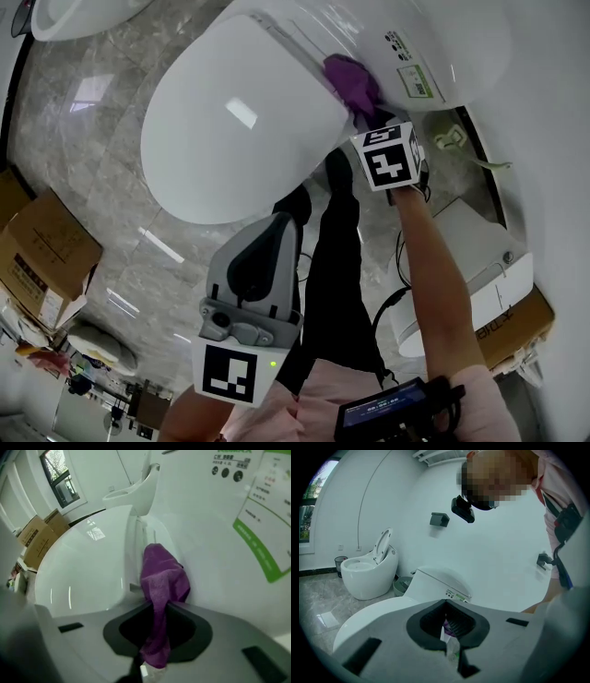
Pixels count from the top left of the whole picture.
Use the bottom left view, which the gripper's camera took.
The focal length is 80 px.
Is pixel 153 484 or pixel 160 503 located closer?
pixel 160 503

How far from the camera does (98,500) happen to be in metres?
1.14

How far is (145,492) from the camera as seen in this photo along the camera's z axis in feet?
1.65

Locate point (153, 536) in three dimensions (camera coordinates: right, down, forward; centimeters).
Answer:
(2.1, -8.6, 22.6)

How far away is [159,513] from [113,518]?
0.15 meters

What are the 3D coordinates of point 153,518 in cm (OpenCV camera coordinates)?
(2.4, -17.6, 27.5)

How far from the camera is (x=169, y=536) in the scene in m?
0.21

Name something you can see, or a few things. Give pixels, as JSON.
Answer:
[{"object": "toilet", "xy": [85, 567]}, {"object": "cloth", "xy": [161, 579]}]

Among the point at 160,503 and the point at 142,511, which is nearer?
the point at 160,503

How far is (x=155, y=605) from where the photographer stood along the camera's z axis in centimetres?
10.0

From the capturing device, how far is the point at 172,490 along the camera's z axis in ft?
0.42

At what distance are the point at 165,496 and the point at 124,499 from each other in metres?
0.57

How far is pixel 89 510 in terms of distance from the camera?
127.0 cm

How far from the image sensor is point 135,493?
1.675ft

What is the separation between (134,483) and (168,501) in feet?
4.65

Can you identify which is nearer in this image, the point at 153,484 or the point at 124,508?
the point at 124,508

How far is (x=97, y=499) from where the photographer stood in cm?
113.3

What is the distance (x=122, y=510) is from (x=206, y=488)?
0.21m
